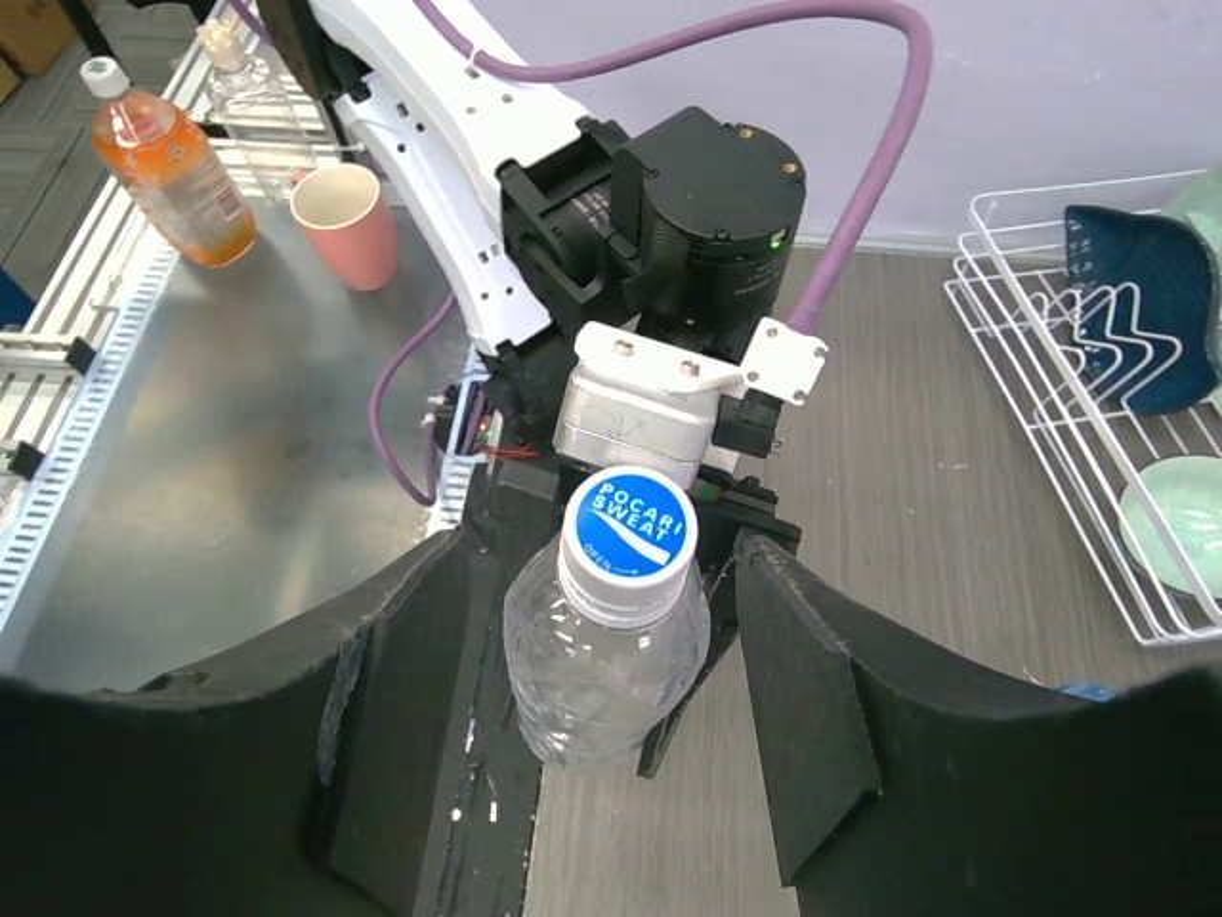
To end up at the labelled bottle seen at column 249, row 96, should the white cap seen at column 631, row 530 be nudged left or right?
left

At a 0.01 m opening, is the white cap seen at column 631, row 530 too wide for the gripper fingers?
Yes.

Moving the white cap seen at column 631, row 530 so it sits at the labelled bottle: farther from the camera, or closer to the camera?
farther

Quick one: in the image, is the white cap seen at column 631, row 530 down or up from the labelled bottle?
down

